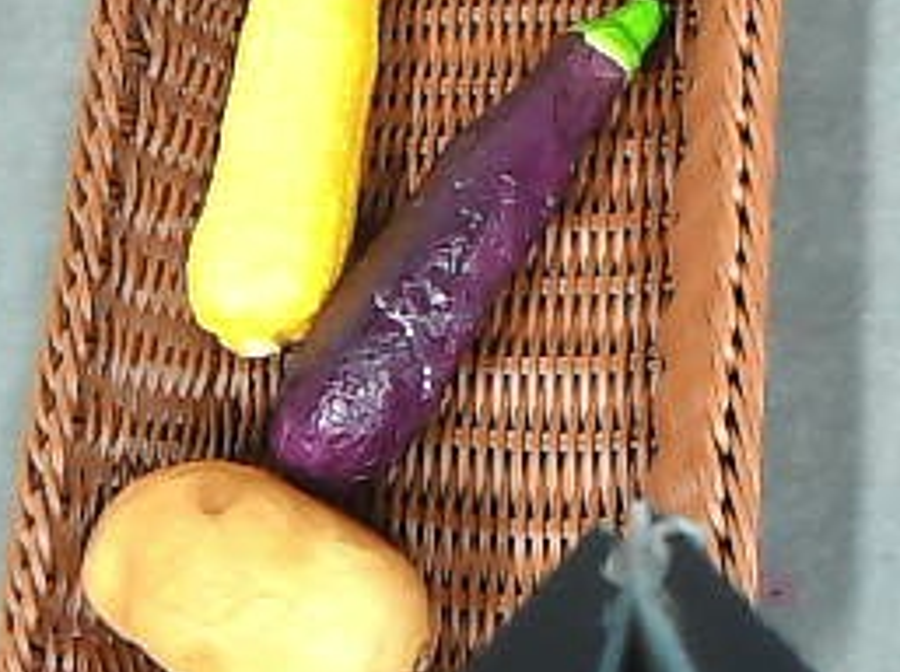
For the purple eggplant versus the potato in the camera frame, the vertical direction is up.
The side of the image the potato must move toward to reach the purple eggplant is the right.
